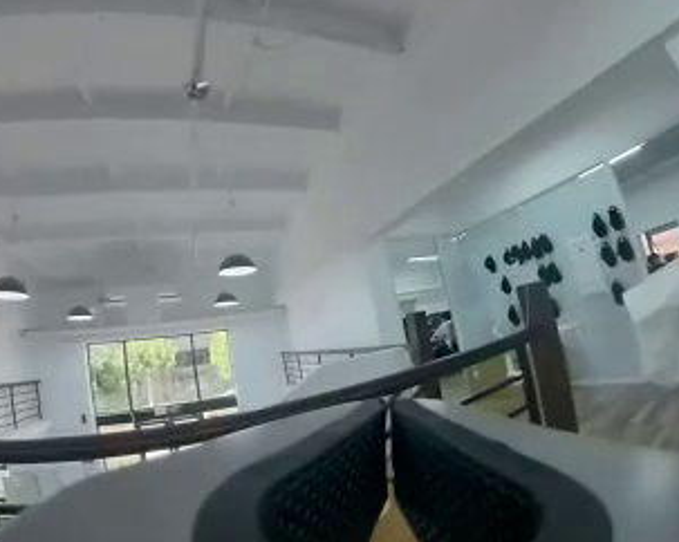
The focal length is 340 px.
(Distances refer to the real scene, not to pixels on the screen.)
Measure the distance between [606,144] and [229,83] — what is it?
3482 millimetres

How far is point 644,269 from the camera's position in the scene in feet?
8.021

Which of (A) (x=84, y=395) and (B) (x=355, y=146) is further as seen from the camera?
(A) (x=84, y=395)

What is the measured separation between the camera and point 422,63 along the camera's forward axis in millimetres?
2359

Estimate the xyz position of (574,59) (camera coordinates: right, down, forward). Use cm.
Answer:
(117.8, -106.8, 126.8)

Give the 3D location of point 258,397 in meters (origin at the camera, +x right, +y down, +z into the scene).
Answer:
(-1.720, 2.678, 6.995)

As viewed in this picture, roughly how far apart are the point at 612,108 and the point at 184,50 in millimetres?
3263

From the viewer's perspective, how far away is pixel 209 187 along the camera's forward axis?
177.51 inches

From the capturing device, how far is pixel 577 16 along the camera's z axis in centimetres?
118.1

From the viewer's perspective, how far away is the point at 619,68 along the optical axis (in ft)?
3.673

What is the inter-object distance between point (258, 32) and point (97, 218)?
13.468 feet

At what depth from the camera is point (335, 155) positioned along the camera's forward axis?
159.10 inches

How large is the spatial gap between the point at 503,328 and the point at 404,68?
11.050 ft

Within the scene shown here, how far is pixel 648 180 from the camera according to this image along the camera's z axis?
4.406 meters

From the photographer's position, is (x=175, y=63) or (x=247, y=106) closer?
(x=175, y=63)

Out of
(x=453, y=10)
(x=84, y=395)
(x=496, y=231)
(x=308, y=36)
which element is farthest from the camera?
(x=84, y=395)

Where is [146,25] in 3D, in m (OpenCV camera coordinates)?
(-1.542, -1.832, 2.067)

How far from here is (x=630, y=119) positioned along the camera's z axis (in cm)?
174.5

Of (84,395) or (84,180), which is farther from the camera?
(84,395)

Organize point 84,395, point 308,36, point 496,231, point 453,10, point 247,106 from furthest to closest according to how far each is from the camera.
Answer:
point 84,395 → point 496,231 → point 247,106 → point 308,36 → point 453,10

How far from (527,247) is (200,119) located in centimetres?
394.3

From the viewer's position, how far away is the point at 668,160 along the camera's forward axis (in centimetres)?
400.7

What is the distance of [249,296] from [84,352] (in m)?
3.827
